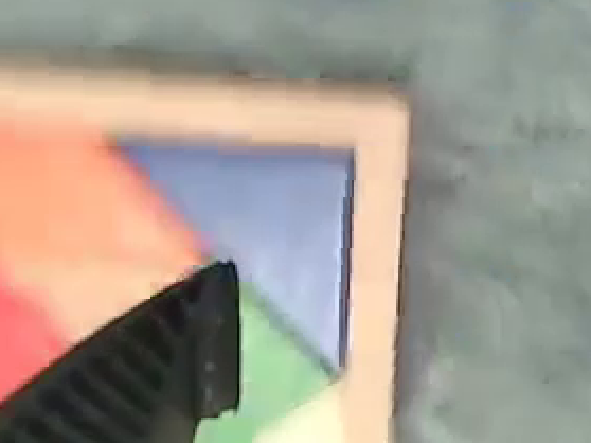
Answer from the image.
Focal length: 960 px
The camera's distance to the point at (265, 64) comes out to 19.4 centimeters.
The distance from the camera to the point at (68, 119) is 20.0 centimeters.
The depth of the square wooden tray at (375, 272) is 20.1 centimeters.
